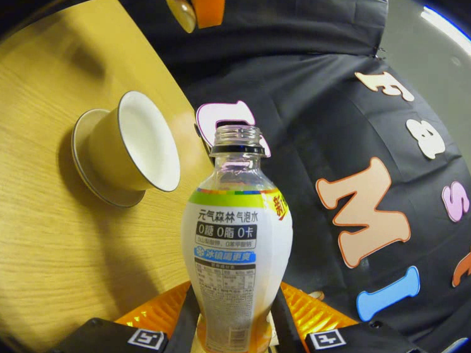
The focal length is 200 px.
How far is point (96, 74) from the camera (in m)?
0.173
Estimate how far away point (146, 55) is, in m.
0.380
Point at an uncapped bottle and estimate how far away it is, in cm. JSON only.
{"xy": [235, 246], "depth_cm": 8.8}
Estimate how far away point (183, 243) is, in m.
0.103
